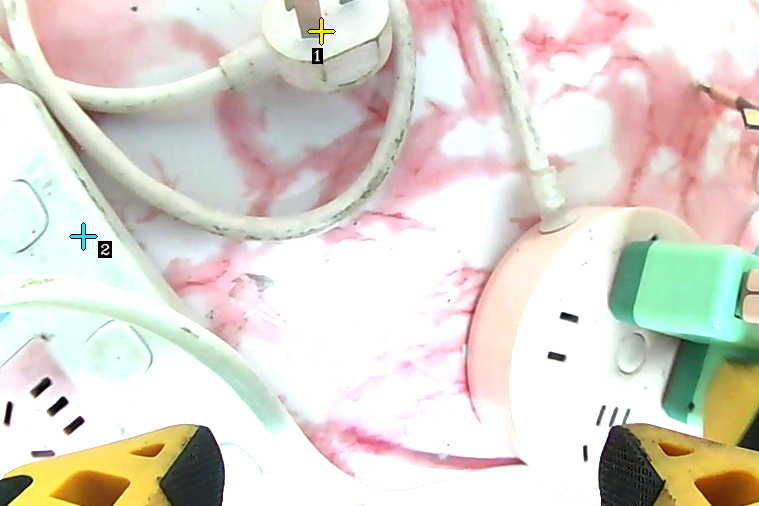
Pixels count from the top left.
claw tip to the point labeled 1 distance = 10.0 cm
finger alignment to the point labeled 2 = Left: 7.0 cm / up: 1.7 cm
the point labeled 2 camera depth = 11.8 cm
